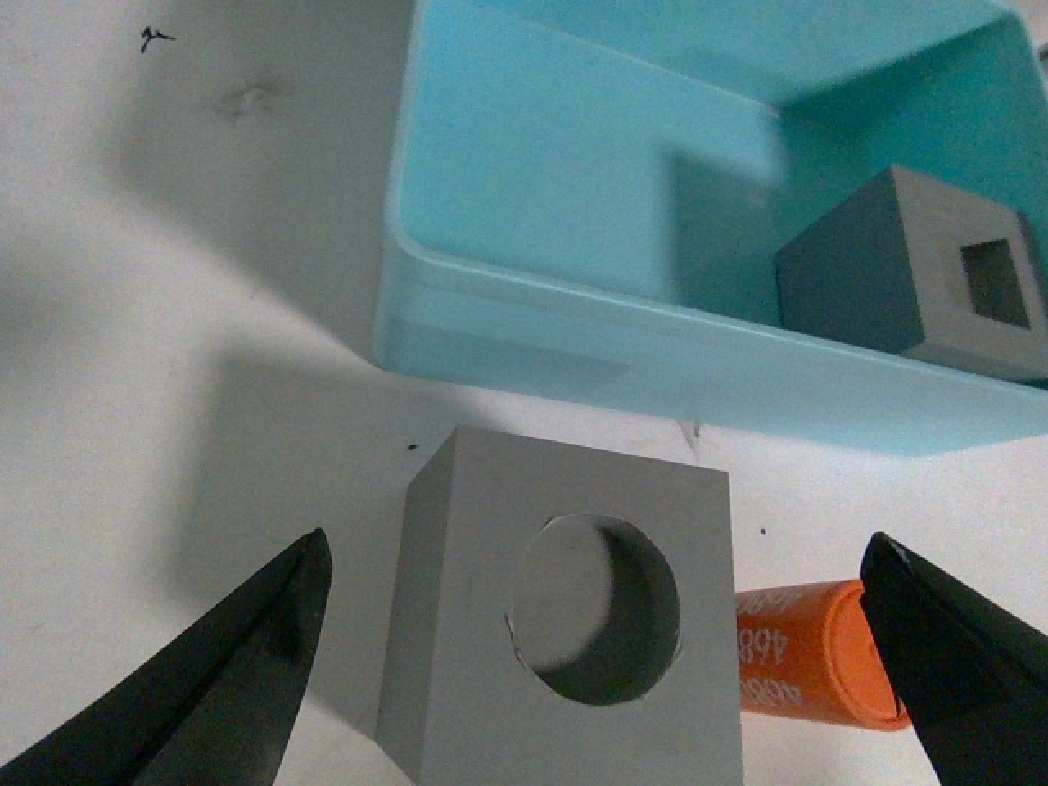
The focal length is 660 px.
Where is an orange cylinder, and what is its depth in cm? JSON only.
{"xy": [814, 657], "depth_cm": 20.0}
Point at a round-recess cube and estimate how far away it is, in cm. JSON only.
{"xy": [567, 632], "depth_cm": 18.1}
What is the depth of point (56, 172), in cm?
24.7
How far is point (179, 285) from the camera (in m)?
0.248
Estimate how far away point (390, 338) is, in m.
0.228
